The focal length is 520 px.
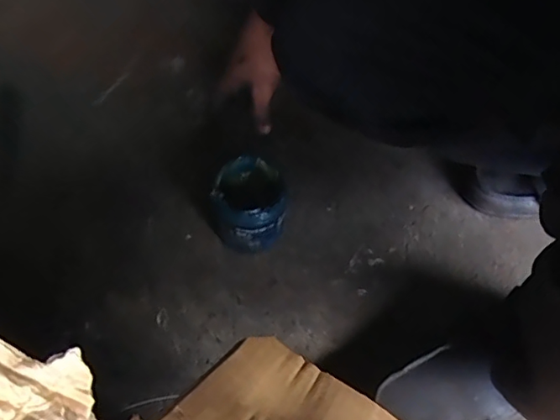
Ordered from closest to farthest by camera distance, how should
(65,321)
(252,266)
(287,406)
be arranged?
(287,406) < (65,321) < (252,266)

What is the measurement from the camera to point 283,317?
0.644m

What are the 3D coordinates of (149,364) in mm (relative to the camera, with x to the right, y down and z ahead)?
(-152, 180, 602)

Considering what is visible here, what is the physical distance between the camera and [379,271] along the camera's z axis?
687 mm

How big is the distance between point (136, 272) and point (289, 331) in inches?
8.35

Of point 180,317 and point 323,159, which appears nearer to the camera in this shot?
point 180,317

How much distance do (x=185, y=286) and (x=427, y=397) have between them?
31.6cm

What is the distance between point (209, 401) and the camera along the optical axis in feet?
1.122

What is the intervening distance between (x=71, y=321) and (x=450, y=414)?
442 mm

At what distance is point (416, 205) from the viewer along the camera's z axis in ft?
2.418

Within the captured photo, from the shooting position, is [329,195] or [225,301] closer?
[225,301]

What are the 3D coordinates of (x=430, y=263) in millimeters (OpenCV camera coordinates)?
(204, 72, 700)

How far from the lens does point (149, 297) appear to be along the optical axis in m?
0.644

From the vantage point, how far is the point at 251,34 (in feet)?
2.051

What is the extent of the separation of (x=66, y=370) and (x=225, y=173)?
352 millimetres

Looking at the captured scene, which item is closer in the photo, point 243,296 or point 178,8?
point 243,296

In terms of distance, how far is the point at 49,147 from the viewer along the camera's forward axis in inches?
30.46

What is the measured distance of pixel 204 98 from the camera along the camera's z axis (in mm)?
800

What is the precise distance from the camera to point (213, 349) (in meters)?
0.613

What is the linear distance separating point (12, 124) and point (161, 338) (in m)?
0.419

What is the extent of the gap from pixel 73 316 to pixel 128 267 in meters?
0.094

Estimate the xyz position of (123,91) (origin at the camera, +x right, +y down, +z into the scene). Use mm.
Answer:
(-246, -186, 812)

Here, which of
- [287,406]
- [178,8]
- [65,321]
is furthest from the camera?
[178,8]
